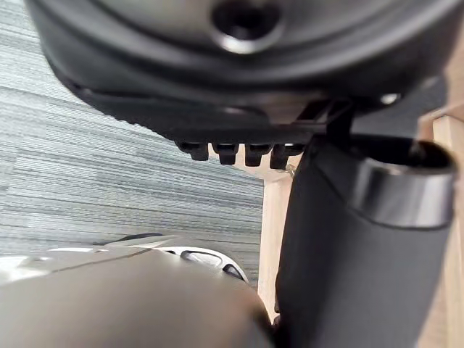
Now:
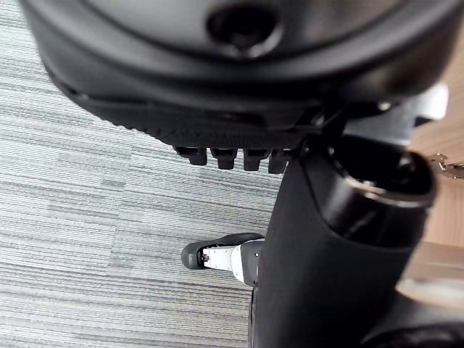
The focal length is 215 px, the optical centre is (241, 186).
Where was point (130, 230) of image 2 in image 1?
[14, 236]
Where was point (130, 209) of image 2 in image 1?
[13, 214]
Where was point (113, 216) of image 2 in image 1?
out of view
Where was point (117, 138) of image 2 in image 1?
[0, 139]
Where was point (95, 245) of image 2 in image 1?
out of view
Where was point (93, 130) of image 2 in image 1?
out of view
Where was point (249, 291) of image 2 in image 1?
hidden
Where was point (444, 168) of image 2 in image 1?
hidden
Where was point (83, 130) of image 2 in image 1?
out of view
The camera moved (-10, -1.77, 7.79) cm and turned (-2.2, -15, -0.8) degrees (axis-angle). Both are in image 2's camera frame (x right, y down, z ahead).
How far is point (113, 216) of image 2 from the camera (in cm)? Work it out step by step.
Same point in image 1: out of view, so can't triangulate
Depth by eye: about 46.8 cm
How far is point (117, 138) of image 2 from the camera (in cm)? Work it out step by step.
Same point in image 1: (0, 139)
Lens distortion: too large to triangulate
Depth by eye: about 47.9 cm
